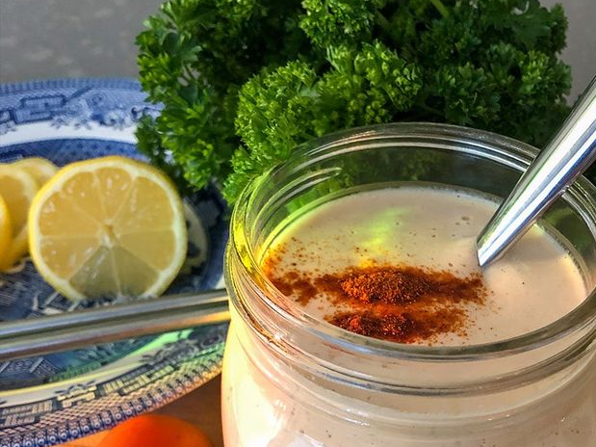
- Would the lemon half seen at (107, 229) make it through a 1.4 inches-wide passage?
1. No
2. Yes
- 1.
- Report the depth value at the glass mason jar seen at (415, 416).
1. 17.6 inches
2. 11.4 inches
3. 4.8 inches
4. 7.4 inches
- 2.
